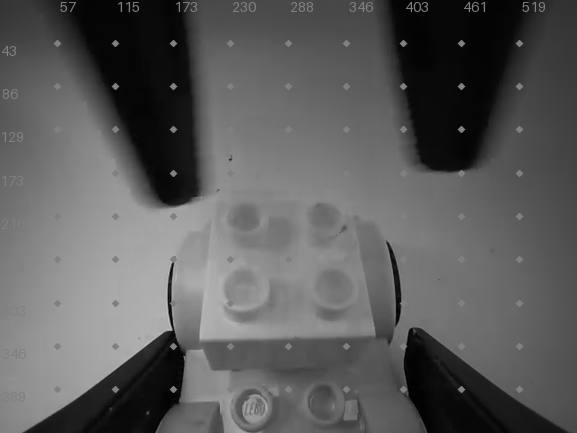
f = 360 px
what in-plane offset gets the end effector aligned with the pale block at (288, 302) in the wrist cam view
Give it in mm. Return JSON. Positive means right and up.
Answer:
{"right_mm": -1, "up_mm": 26}
